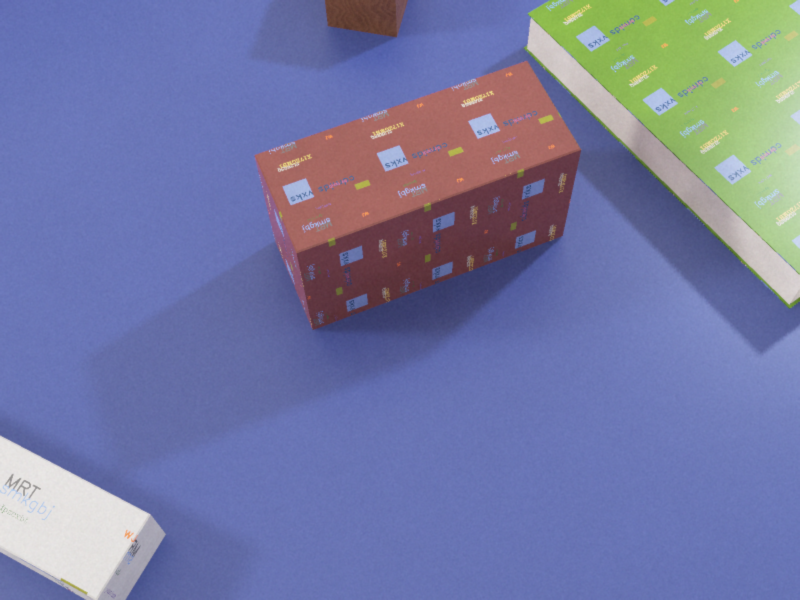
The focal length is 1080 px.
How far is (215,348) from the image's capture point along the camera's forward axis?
632 millimetres

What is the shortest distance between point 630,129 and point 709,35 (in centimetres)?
8.2

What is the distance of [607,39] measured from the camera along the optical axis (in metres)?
0.690

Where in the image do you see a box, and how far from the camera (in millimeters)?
(419,192), 571 millimeters

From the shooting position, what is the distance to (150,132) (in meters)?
0.705

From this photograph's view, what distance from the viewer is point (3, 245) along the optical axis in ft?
2.190

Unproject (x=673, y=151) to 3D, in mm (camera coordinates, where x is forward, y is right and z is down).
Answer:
(648, 164, -89)

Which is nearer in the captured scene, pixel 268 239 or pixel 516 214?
pixel 516 214

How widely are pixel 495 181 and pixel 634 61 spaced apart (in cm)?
16.8

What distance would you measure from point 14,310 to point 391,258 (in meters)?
0.232

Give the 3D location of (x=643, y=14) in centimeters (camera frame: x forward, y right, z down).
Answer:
(69.9, 15.7, -18.4)

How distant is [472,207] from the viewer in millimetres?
588

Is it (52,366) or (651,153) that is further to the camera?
(651,153)

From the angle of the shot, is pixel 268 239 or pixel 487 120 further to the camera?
pixel 268 239

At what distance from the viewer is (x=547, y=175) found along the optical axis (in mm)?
591

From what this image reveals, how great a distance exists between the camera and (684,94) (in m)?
0.668

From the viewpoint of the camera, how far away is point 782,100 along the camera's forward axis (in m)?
0.664

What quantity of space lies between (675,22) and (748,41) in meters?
0.047
